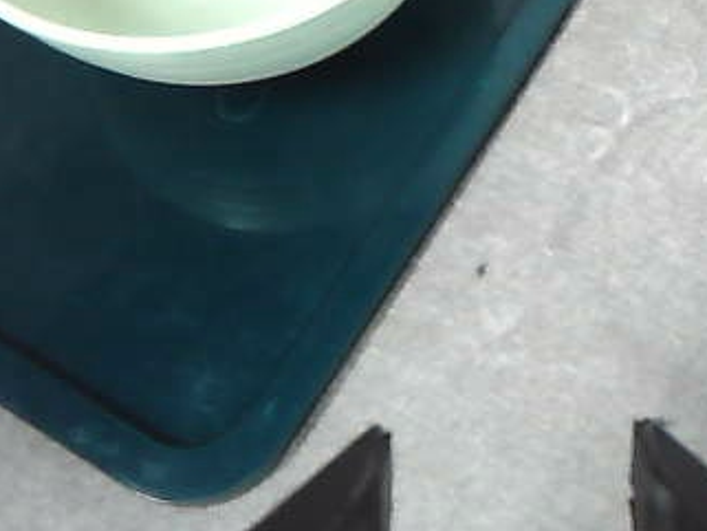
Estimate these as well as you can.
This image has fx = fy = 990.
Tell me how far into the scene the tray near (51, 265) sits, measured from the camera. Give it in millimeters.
around 268mm
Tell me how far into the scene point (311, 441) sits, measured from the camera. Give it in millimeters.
around 246mm
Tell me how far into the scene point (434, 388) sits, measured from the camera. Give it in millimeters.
around 246mm
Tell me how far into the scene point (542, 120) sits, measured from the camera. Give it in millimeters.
around 260mm
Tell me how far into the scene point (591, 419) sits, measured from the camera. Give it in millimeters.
around 237mm
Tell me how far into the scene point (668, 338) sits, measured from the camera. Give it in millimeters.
around 239mm
